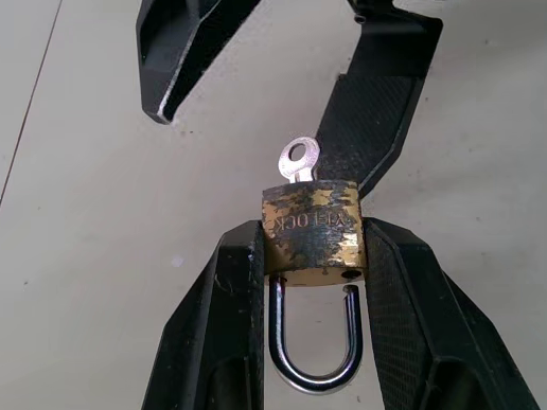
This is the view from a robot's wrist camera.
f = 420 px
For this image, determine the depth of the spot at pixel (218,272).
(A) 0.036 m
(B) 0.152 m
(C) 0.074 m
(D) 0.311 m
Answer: C
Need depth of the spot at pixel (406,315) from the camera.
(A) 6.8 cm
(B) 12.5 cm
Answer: A
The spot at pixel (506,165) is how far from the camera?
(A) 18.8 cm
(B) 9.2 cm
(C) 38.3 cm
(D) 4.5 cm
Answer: A
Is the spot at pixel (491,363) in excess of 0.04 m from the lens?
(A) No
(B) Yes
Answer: B
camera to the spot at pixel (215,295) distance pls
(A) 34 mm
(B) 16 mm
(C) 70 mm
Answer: C
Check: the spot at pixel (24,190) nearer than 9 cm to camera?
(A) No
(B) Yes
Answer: A
